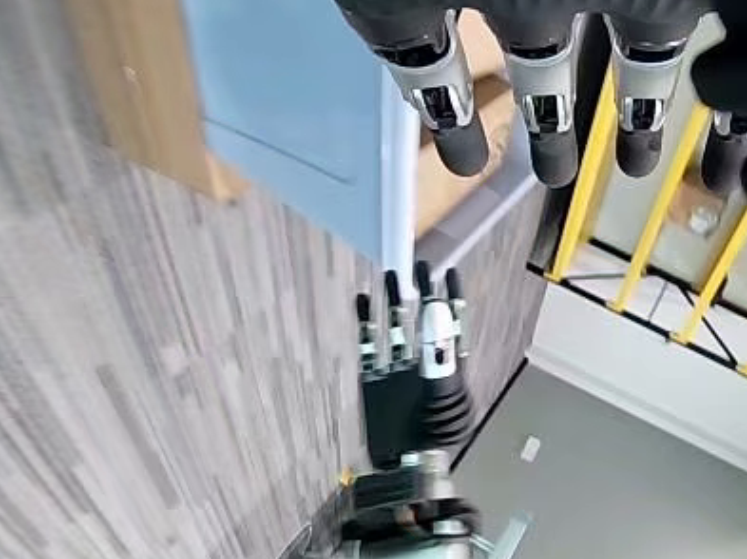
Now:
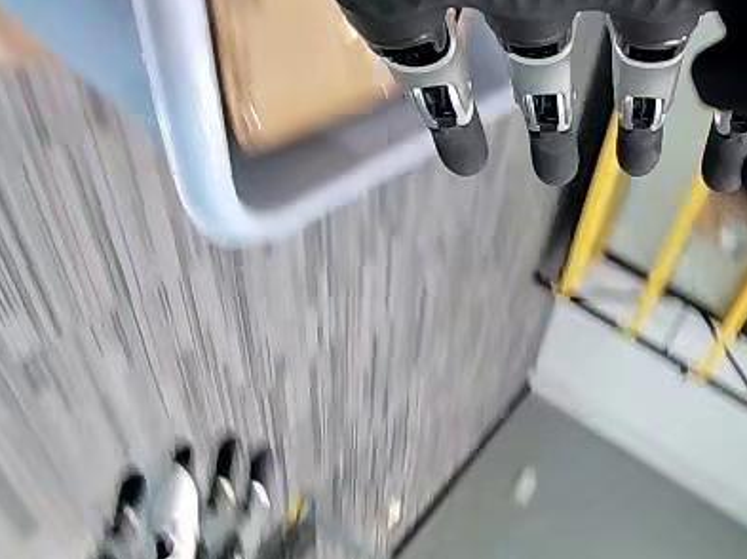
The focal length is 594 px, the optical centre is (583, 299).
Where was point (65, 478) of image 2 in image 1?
[199, 460]
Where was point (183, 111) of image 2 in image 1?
[392, 250]
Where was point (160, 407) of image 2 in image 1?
[258, 404]
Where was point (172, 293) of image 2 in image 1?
[268, 315]
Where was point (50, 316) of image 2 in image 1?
[193, 341]
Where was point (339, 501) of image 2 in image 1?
hidden
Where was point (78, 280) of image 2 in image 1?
[210, 313]
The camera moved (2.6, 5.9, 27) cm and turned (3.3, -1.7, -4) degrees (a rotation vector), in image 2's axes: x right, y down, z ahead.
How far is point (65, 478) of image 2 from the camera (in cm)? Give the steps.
In image 1: (199, 460)
Lens distortion: small
With the camera's turn undone = (199, 460) rotated by (-3.3, 1.7, 4) degrees = (206, 467)
Parallax in x = 206 - 65 = 141 px
Pixels from centre = 206 - 583 = -377 px
Depth = (focal length * move right - pixels from centre * move ahead) / parallax = (594 * 2.6 - (-377) * 27) / 141 = (1544.4 - (-10179)) / 141 = 11723.4 / 141 = 83.1 cm
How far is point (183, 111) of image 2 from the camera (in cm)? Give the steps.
In image 1: (392, 250)
Lens distortion: small
With the camera's turn undone = (392, 250) rotated by (-3.3, 1.7, 4) degrees = (415, 272)
Parallax in x = 415 - 183 = 232 px
Pixels from centre = 415 - 583 = -168 px
Depth = (focal length * move right - pixels from centre * move ahead) / parallax = (594 * 2.6 - (-168) * 27) / 232 = (1544.4 - (-4536)) / 232 = 6080.4 / 232 = 26.2 cm
